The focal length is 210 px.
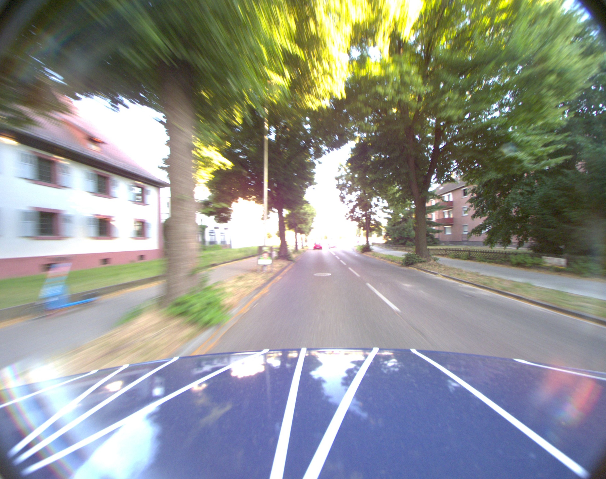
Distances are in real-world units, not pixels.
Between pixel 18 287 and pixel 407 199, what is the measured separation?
56.3 ft

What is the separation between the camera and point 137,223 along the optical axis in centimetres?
2001

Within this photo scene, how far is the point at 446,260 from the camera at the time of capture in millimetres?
14170

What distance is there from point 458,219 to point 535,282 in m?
31.4

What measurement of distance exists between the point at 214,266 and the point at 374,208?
19743 millimetres

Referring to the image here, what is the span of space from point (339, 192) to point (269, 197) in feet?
36.0

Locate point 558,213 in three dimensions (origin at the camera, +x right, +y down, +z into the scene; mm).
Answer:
(11991, -1333, 10024)

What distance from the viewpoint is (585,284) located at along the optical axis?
7.01 meters

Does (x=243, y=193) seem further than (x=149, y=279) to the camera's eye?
Yes

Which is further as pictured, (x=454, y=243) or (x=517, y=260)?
(x=454, y=243)

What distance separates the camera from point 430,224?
111 feet

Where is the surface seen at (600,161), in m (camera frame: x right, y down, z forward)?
(13.05, -3.53, 9.37)

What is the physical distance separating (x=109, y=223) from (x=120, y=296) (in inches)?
504

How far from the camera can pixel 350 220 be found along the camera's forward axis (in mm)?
24831

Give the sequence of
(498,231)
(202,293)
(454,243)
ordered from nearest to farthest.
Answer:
(202,293)
(498,231)
(454,243)

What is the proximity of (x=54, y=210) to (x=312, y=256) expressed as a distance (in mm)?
17654

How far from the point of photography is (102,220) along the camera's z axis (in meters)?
16.1

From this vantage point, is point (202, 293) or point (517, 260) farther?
point (517, 260)

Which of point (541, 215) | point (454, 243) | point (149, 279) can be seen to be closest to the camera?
point (149, 279)

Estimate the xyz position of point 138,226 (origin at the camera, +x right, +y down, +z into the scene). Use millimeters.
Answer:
(-15433, -1467, 19882)

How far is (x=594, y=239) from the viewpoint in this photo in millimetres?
8296

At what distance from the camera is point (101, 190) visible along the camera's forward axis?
16.0 m

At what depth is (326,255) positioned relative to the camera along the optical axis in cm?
2232
